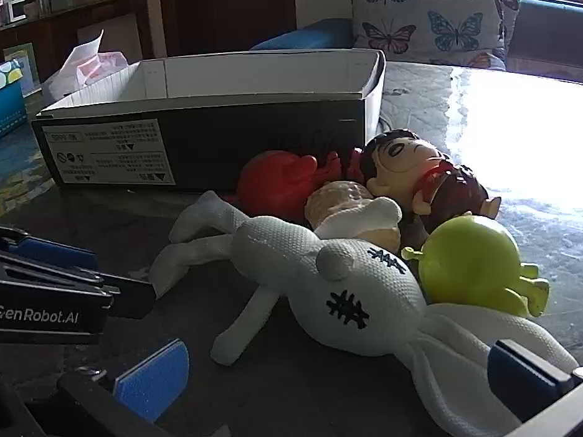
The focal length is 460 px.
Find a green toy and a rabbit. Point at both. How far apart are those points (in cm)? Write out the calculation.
Green toy: pixel (474, 264), depth ≈ 19.5 cm
Rabbit: pixel (337, 286), depth ≈ 18.5 cm
Offset across the image ≈ 6.0 cm
Depth offset = 19.5 − 18.5 = 1.0 cm
Total distance = √(offset across the image² + depth offset²) = √(6.0² + 1.0²) = 6.1 cm
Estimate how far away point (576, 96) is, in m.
0.561
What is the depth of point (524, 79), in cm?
62.2
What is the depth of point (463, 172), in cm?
25.9
